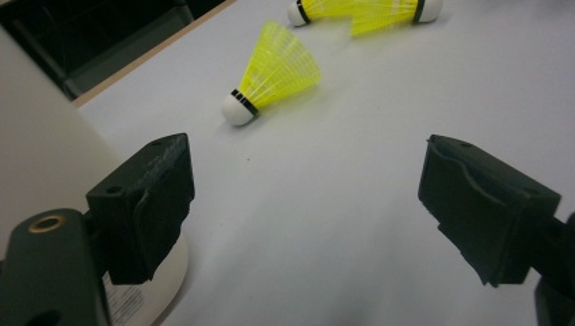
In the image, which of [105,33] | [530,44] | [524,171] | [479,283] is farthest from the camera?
[105,33]

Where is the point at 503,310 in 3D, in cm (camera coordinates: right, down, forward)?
(8.6, 5.8, 11.4)

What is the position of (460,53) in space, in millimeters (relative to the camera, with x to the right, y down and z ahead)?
(141, -88, 236)

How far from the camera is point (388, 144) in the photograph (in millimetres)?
190

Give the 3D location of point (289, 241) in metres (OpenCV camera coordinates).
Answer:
(0.002, 0.043, 0.162)

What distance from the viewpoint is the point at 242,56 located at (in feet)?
1.134

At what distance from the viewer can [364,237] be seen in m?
0.151

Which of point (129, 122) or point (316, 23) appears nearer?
point (129, 122)

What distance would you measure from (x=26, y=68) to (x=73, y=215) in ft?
0.217

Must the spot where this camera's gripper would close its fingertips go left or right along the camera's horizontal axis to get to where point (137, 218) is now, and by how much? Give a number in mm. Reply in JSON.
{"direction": "left", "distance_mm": 46}

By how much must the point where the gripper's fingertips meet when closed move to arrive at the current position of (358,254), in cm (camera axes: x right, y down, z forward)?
(2.5, 3.9, 3.3)

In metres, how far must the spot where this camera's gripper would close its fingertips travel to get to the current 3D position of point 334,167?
0.079

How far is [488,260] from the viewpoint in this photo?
73 millimetres

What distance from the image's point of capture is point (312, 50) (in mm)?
307

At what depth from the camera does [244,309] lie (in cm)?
14.2

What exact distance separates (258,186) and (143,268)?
12.4cm

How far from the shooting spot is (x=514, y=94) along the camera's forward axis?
19.1 cm

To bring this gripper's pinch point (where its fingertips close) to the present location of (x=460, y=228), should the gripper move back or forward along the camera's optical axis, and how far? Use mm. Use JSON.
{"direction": "back", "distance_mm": 30}

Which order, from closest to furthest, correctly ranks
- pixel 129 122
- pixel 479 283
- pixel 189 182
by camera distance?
pixel 189 182
pixel 479 283
pixel 129 122

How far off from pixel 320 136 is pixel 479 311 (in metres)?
0.135

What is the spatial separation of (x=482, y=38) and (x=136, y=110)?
0.342m

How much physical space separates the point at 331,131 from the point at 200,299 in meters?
0.137

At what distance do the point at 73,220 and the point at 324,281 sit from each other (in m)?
0.109

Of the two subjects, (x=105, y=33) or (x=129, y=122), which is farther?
(x=105, y=33)

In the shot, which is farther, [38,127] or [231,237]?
[231,237]

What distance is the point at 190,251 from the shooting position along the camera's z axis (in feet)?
0.571

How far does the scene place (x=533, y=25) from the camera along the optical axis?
0.237 m
